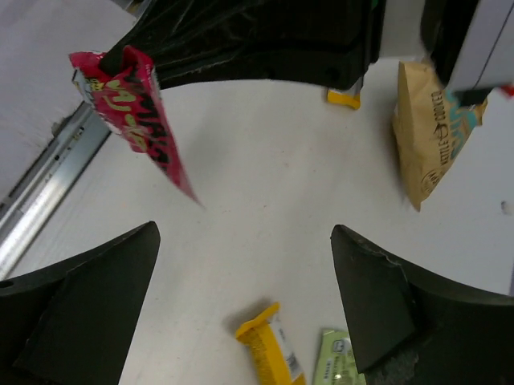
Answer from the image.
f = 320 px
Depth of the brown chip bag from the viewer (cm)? roughly 42.5cm
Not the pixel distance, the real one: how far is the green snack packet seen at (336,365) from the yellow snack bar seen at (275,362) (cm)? roughly 10.3cm
